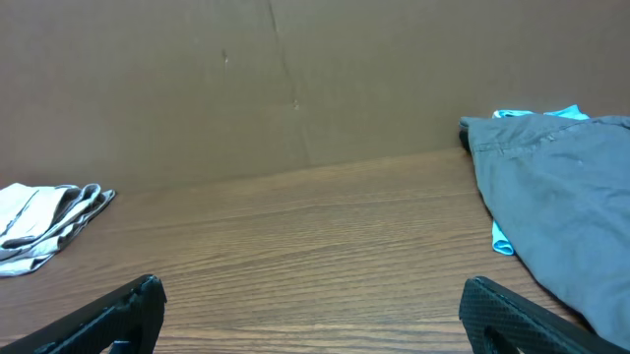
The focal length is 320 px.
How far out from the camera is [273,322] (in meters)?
0.321

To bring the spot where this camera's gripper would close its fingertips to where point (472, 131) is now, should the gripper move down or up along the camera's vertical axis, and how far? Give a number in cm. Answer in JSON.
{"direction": "up", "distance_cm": 10.6}

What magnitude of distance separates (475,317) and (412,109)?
1.741 feet

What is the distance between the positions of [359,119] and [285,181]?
18.1 cm

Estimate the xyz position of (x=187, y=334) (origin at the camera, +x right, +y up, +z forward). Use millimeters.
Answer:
(-128, -164, 327)

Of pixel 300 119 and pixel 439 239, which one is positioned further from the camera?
pixel 300 119

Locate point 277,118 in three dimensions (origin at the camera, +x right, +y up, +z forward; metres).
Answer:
(-0.066, 0.108, 0.603)

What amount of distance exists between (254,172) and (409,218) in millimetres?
350

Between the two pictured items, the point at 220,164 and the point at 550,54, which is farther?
the point at 220,164

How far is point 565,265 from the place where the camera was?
0.282m

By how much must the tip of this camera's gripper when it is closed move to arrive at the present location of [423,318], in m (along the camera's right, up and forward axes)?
(0.102, -0.095, 0.195)

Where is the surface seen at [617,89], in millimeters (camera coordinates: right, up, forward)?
(519, 146, 538)

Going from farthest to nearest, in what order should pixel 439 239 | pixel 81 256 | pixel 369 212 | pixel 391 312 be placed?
pixel 81 256 → pixel 369 212 → pixel 439 239 → pixel 391 312

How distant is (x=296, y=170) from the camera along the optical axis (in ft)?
2.136

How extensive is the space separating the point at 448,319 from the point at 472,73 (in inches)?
16.71

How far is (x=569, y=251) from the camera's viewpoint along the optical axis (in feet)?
0.958

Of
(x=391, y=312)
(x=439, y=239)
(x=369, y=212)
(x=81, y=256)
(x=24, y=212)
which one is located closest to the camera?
(x=391, y=312)

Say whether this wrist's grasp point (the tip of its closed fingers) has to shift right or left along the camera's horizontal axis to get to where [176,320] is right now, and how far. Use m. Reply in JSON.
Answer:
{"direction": "left", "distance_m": 0.148}

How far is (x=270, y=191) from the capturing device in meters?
0.591

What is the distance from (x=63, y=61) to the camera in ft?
1.917

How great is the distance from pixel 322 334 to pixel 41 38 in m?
0.688

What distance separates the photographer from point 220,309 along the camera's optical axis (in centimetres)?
35.0

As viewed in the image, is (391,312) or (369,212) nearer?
(391,312)

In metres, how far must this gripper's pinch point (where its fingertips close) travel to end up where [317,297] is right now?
0.261

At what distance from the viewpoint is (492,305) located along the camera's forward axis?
8.0cm

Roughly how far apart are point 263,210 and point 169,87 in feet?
0.969

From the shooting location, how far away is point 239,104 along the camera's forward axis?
0.596m
